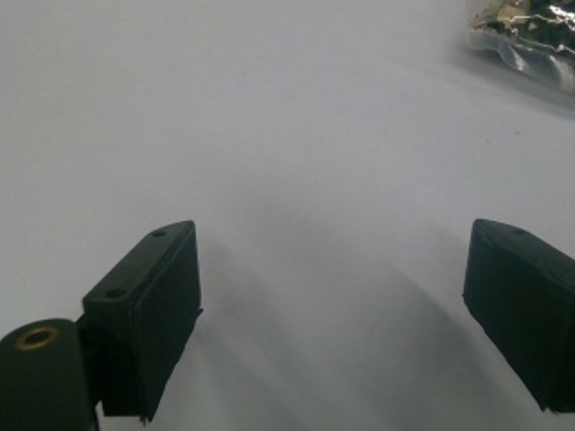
d(pixel (x=79, y=90), pixel (x=358, y=412)) (millimetres) = 153
farther target (pixel (x=216, y=254), pixel (x=178, y=140)) = pixel (x=178, y=140)
camera depth of pixel (x=225, y=121) (millimetres) = 148
viewer distance to pixel (x=437, y=42) (millimetres) = 173
